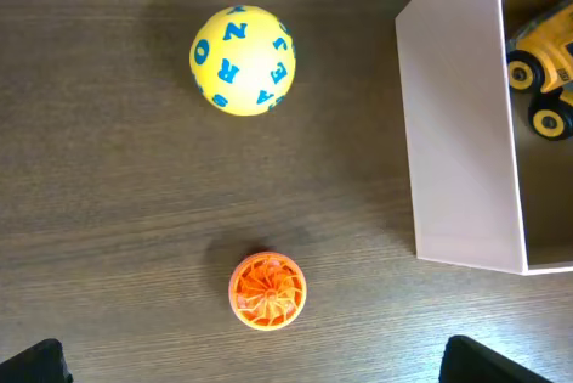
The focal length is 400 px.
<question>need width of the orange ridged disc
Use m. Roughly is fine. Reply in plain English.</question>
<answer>Close to 0.05 m.</answer>
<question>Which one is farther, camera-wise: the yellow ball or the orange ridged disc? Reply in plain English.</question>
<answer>The orange ridged disc is deeper.</answer>
